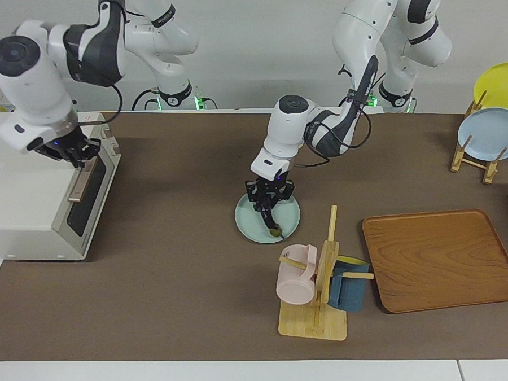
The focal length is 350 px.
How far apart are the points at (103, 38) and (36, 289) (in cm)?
65.6
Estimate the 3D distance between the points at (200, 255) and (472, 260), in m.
0.728
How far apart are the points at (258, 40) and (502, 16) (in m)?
1.150
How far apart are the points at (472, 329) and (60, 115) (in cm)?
100.1
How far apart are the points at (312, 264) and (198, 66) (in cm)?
142.8
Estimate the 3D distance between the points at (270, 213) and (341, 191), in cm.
23.6
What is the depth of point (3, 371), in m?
0.762
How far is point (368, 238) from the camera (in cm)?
95.8
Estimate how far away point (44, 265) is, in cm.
90.0
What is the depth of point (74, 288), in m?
0.872
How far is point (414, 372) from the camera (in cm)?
77.4
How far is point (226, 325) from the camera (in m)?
0.827
